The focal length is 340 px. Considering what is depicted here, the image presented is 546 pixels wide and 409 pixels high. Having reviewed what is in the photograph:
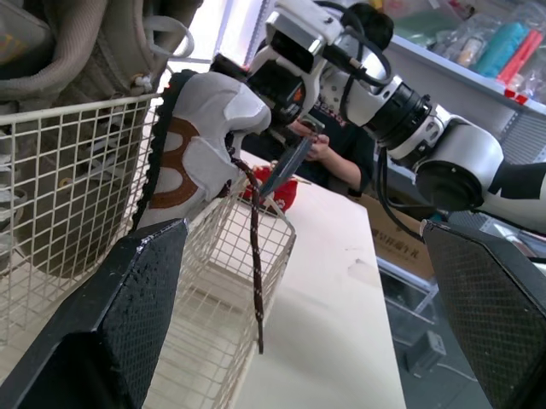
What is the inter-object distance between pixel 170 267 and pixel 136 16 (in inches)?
6.27

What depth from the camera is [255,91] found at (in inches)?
10.10

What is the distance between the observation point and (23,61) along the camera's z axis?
0.467 ft

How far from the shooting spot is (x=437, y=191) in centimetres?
33.2

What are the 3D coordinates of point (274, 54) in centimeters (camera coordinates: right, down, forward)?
(-0.1, -11.9, 26.3)

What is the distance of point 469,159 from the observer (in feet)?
1.011

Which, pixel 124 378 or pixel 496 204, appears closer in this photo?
pixel 124 378

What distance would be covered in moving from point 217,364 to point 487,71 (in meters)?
1.555

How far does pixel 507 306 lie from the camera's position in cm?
6.5

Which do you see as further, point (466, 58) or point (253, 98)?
point (466, 58)

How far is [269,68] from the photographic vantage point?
0.263m

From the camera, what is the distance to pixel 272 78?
259 mm

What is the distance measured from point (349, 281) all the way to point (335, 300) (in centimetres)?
6.1

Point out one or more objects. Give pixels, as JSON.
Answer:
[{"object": "person", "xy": [333, 146]}]

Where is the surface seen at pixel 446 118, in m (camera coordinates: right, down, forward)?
(0.167, -0.086, 0.328)

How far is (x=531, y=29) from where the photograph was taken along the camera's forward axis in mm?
1309

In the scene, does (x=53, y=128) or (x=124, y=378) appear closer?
(x=124, y=378)

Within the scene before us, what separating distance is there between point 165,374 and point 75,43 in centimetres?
24.0
